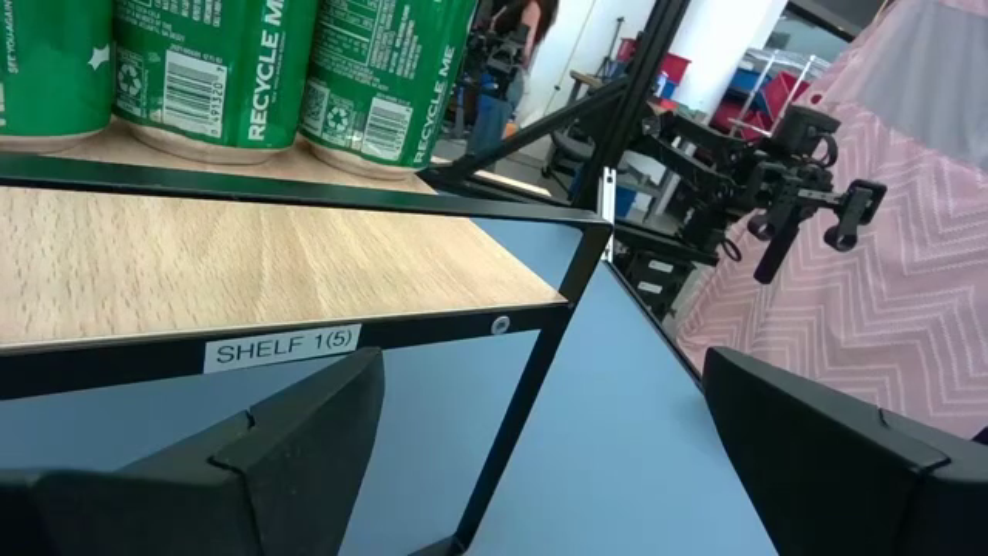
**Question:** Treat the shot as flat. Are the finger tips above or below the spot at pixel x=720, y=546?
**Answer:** above

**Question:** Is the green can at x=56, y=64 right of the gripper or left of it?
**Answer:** left

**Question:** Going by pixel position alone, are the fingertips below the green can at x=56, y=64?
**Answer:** yes

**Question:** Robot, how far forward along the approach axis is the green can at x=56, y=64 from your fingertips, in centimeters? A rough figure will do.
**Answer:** around 6 centimeters

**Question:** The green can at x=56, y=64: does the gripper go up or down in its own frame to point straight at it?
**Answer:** up

